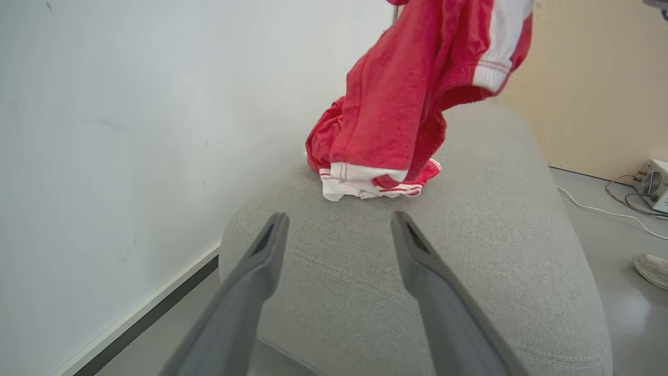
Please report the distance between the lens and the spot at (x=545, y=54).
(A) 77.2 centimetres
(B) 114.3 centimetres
(B) 114.3 centimetres
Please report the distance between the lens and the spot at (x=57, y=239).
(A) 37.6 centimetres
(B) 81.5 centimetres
(A) 37.6 centimetres
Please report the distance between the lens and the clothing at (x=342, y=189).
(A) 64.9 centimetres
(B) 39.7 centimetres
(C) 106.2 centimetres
(B) 39.7 centimetres
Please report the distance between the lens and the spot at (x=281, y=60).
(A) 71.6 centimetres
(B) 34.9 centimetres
(A) 71.6 centimetres
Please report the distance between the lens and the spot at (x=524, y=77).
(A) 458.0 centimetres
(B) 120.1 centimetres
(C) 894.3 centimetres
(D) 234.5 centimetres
(B) 120.1 centimetres
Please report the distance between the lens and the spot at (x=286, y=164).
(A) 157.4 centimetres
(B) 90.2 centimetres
(B) 90.2 centimetres
